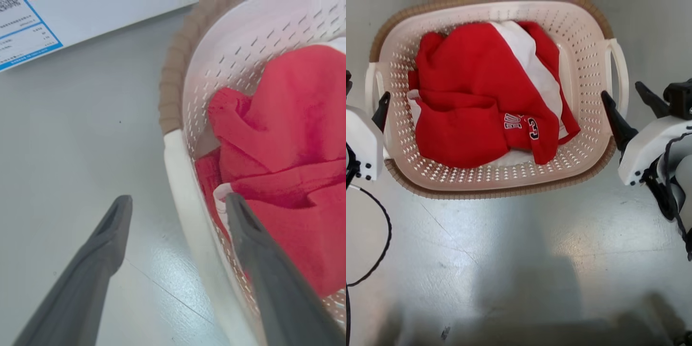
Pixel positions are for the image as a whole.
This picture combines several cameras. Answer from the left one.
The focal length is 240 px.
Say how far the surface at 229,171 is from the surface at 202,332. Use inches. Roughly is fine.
Roughly 7 inches.
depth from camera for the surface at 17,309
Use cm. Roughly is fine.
Its depth is about 26 centimeters.
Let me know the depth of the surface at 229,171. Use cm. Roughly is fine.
Roughly 18 centimeters.
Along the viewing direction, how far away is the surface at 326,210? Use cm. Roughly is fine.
Roughly 16 centimeters from the viewpoint.
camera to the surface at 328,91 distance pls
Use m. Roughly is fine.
0.16 meters, roughly.
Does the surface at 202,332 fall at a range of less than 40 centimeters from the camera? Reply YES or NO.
YES
